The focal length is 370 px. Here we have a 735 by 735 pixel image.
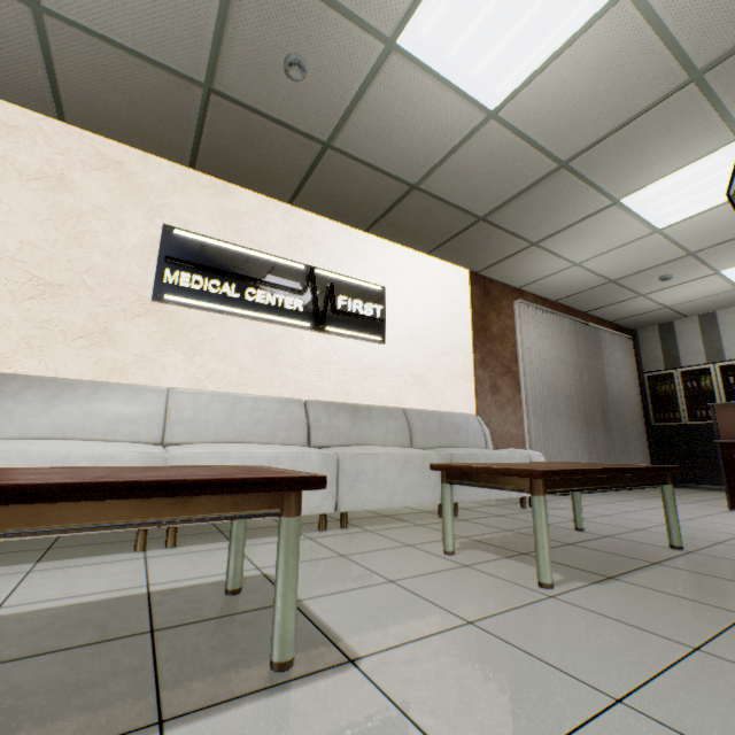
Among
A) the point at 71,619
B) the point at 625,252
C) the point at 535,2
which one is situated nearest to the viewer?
the point at 71,619

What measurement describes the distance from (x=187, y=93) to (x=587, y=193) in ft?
12.7

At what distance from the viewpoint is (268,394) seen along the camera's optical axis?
12.0 feet

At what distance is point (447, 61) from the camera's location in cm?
259

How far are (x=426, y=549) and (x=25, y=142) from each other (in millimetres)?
4373

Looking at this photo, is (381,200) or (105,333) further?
(381,200)

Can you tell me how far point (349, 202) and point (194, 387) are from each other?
8.36 feet

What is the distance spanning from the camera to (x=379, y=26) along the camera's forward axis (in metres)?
2.38

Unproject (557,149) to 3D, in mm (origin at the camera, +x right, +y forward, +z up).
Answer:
(1723, 3332, 1973)

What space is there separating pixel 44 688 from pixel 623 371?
8.78 metres

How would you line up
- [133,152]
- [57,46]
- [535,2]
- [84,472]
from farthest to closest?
1. [133,152]
2. [57,46]
3. [535,2]
4. [84,472]

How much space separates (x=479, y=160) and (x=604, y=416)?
5424mm

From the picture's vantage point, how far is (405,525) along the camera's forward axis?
121 inches

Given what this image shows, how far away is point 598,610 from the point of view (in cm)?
147

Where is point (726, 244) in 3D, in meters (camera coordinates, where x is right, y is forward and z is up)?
(4.67, 4.79, 1.61)

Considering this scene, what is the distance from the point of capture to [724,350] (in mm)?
6867

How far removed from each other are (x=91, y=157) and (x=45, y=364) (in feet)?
6.07

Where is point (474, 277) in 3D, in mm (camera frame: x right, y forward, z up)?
(1640, 5613, 1377)

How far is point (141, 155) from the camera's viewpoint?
342 centimetres

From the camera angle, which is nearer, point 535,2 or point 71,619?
point 71,619

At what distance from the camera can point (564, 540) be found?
8.65 feet

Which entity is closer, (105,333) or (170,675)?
(170,675)

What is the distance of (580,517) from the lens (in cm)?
297
